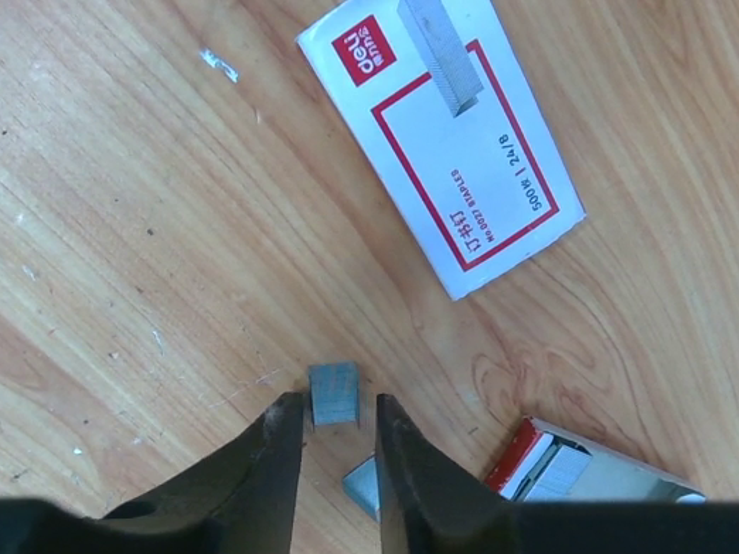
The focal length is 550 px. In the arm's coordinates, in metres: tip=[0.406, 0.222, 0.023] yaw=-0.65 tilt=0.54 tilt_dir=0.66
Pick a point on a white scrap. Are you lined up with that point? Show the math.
White scrap: pixel (215, 61)
Where the gripper would land: (337, 405)
Gap right in the picture ≈ -0.025 m
Gap up in the picture ≈ 0.084 m
Picture right, in the arm's axes = (cos(yaw), sin(yaw)) = (cos(-0.65), sin(-0.65)) = (0.796, -0.605)
Picture up, in the arm's axes = (-sin(yaw), cos(yaw)) = (0.605, 0.796)
Move = gap right * picture right + gap up * picture up = -0.025 * (0.796, -0.605) + 0.084 * (0.605, 0.796) = (0.031, 0.082) m
Target = tip + move = (0.406, 0.222) + (0.031, 0.082) = (0.437, 0.304) m
Length of the move = sqrt(0.031^2 + 0.082^2) = 0.088 m
Lined up (within 0.02 m)? 0.088 >= 0.02, so no
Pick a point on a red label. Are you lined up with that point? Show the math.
Red label: pixel (363, 50)
Where the gripper would land: (337, 405)
Gap right in the picture ≈ 0.005 m
Gap up in the picture ≈ 0.086 m
Picture right, in the arm's axes = (cos(yaw), sin(yaw)) = (cos(-0.65), sin(-0.65)) = (0.796, -0.605)
Picture up, in the arm's axes = (-sin(yaw), cos(yaw)) = (0.605, 0.796)
Move = gap right * picture right + gap up * picture up = 0.005 * (0.796, -0.605) + 0.086 * (0.605, 0.796) = (0.056, 0.065) m
Target = tip + move = (0.406, 0.222) + (0.056, 0.065) = (0.462, 0.287) m
Length of the move = sqrt(0.056^2 + 0.065^2) = 0.086 m
Lined up (within 0.02 m)? 0.086 >= 0.02, so no
